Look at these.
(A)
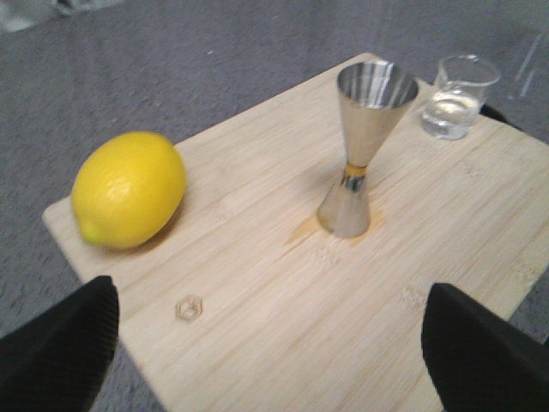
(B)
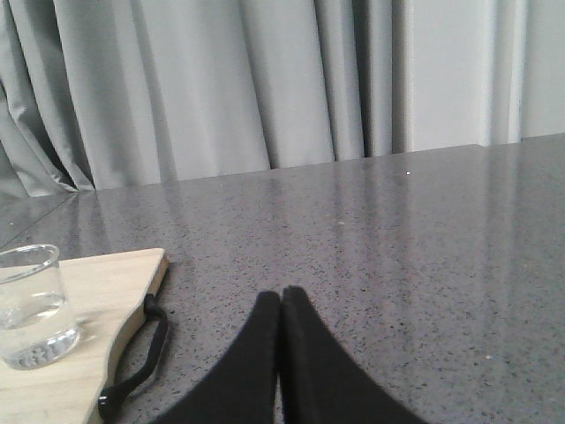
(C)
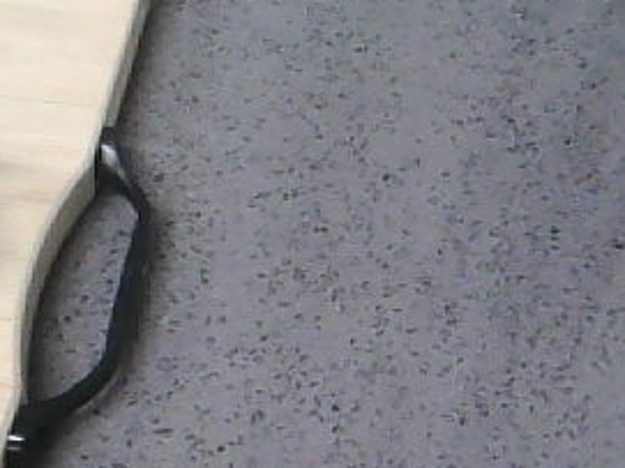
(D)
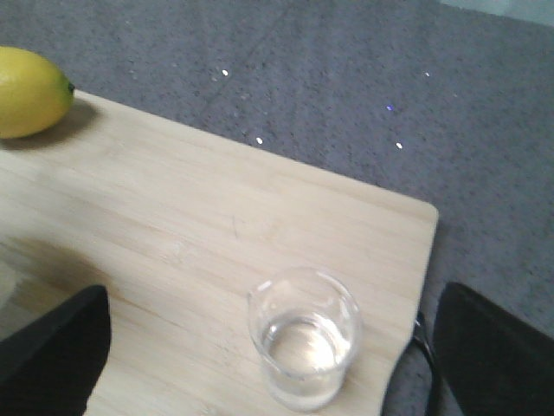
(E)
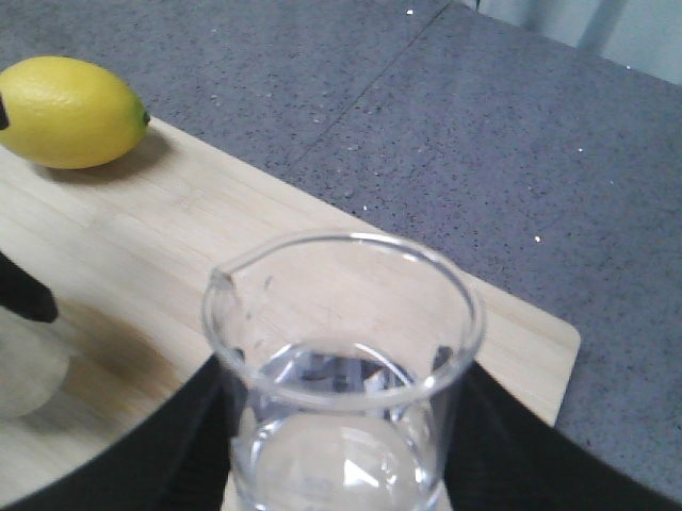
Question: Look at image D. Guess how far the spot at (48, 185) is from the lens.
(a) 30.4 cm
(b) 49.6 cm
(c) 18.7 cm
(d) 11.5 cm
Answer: a

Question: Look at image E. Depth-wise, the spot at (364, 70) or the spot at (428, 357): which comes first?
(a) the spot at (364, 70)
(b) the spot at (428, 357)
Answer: b

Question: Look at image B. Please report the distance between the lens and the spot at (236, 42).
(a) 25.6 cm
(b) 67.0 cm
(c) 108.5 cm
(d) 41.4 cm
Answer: b

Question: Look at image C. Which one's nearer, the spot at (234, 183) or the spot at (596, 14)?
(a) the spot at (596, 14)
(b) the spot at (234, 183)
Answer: b

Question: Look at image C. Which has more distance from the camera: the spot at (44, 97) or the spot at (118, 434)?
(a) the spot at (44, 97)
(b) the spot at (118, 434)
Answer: a

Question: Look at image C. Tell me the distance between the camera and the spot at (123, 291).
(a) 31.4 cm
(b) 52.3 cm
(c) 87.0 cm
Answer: a

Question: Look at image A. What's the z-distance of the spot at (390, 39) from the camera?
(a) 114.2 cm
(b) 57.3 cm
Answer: b

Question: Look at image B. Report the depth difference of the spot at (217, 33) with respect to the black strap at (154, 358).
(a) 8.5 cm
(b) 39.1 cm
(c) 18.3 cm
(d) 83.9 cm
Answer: b

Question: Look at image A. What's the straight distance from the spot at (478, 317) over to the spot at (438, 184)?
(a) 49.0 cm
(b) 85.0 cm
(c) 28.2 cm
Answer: c

